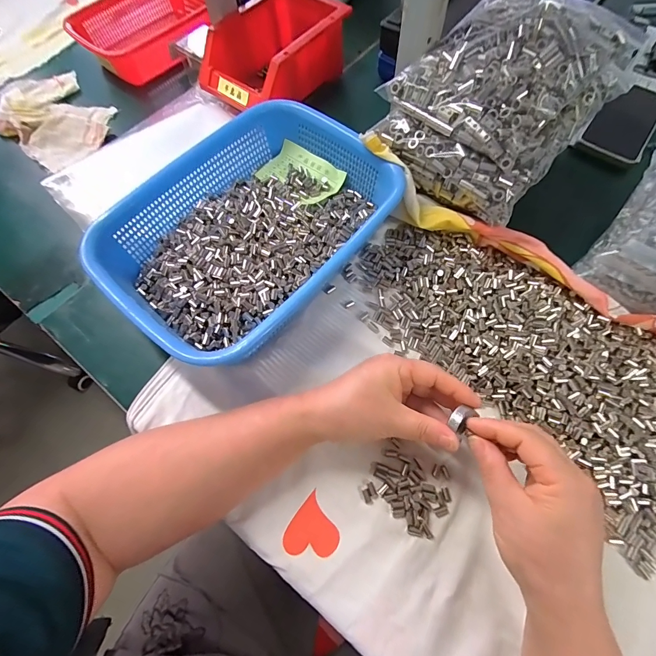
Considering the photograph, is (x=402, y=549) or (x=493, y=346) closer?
(x=402, y=549)

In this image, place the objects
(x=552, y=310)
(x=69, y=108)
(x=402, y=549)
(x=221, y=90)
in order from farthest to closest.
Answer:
(x=69, y=108) → (x=221, y=90) → (x=552, y=310) → (x=402, y=549)

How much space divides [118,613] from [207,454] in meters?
0.321

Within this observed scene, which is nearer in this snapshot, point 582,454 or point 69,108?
point 582,454

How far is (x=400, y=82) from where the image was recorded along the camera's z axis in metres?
0.328

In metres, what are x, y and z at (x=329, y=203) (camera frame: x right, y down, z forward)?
(0.002, -0.142, 0.400)

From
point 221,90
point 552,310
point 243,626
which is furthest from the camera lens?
point 221,90

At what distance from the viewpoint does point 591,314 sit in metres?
0.341

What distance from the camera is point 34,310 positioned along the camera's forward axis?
0.380 m

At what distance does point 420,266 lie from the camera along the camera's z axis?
0.373 metres

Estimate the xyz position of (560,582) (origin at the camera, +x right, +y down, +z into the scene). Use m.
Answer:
(0.132, 0.144, 0.199)

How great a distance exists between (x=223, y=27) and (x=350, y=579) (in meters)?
0.633

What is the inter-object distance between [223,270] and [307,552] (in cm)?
26.2

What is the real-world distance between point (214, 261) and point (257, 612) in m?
0.385

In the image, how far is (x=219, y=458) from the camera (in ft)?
0.849

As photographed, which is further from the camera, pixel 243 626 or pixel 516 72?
pixel 243 626

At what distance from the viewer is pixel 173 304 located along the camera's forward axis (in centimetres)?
34.0

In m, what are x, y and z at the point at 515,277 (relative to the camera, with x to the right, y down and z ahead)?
(0.187, -0.050, 0.350)

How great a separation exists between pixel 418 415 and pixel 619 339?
0.743 ft

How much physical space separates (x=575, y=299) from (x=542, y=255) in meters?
0.059

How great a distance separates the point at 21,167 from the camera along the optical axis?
0.476 meters

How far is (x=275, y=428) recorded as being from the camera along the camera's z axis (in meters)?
0.265

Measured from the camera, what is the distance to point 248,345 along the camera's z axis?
0.917 ft
